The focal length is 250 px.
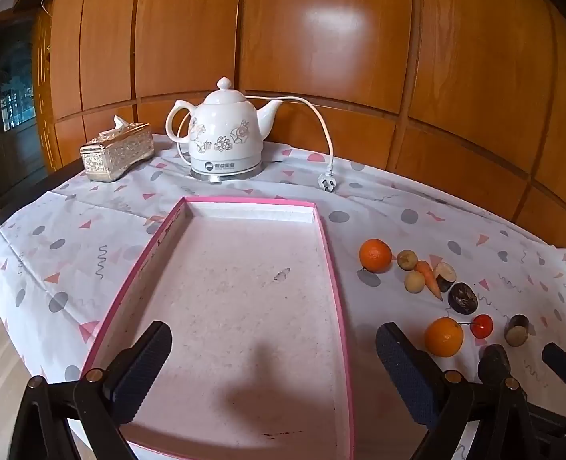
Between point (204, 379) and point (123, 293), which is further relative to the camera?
point (123, 293)

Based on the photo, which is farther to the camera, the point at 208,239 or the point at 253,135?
the point at 253,135

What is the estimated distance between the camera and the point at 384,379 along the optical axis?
161 mm

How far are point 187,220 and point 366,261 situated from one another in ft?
0.775

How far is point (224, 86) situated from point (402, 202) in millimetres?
396

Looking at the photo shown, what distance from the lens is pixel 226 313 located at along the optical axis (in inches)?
8.01

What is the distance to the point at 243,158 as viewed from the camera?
0.436 m

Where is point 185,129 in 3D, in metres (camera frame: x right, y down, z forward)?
(-0.253, -0.270, 0.573)

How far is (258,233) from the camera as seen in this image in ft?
1.010

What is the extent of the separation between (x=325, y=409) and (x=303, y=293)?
113 millimetres

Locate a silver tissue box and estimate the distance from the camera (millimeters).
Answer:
(117,155), 440 millimeters

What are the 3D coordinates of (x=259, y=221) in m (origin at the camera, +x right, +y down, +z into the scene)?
(-0.031, -0.012, 0.329)

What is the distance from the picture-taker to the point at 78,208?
350 millimetres

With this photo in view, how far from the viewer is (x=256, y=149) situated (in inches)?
17.65

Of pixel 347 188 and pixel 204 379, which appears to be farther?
pixel 347 188

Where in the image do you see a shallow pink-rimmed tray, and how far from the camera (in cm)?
(275, 325), 19.8 cm

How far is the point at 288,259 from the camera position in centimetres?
27.0

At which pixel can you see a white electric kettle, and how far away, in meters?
(224,131), 0.392 meters

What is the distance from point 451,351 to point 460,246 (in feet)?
0.822

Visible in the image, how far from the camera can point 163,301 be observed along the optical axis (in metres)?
0.204
